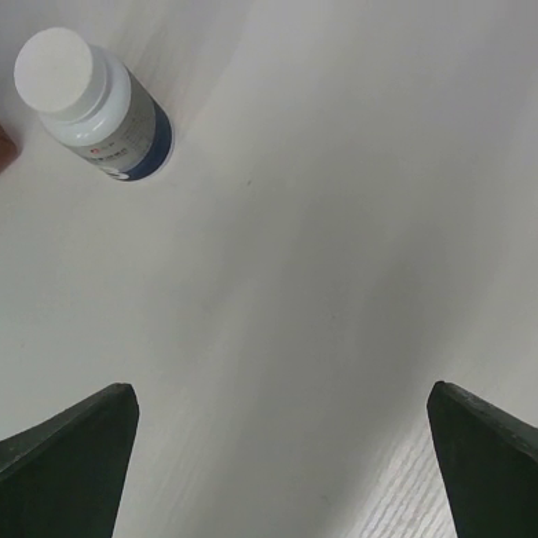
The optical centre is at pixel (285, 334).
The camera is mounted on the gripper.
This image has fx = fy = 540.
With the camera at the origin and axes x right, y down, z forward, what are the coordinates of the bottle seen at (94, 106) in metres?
(-0.088, -0.104, 0.245)
